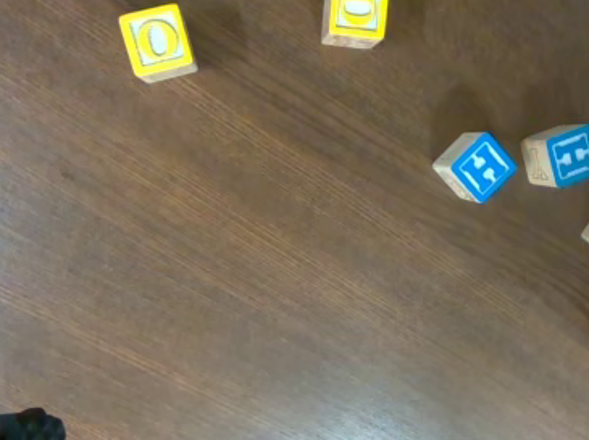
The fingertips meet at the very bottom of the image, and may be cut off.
The left/right displacement of the yellow cube located at <155, 39> relative to the tool tip is 0.082 m to the left.
The yellow cube located at <155, 39> lies ahead of the gripper tips, along the gripper axis, by 0.212 m.
